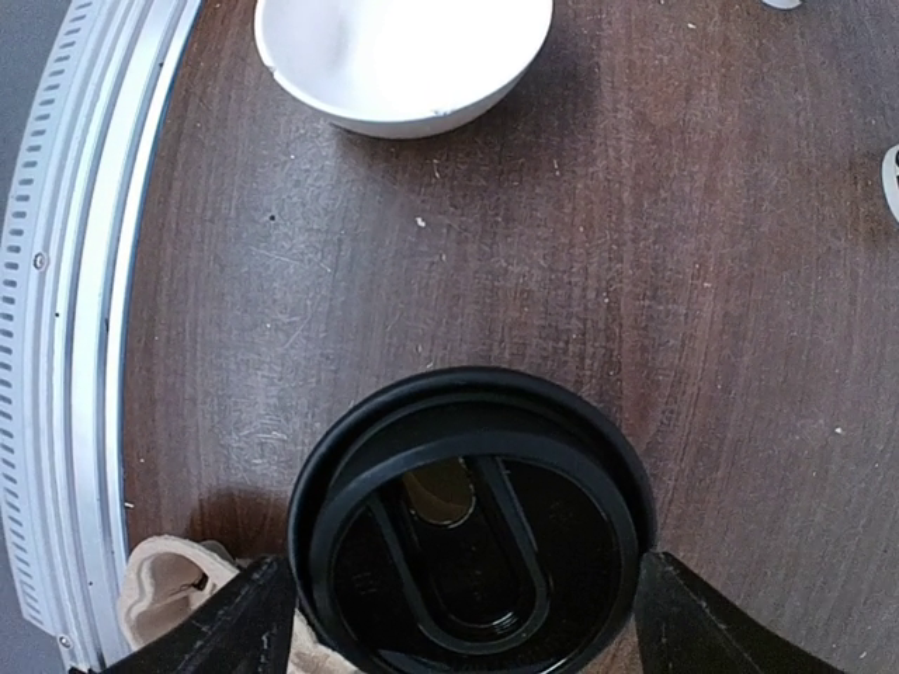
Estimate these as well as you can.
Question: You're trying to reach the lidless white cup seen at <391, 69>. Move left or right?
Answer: left

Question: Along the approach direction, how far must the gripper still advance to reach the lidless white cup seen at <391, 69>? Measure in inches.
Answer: 6.9

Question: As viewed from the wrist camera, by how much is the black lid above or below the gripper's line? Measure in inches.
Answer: up: 0.5

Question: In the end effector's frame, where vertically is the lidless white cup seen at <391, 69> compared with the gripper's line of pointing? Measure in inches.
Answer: up: 4.8

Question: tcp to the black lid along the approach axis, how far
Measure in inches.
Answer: 0.3

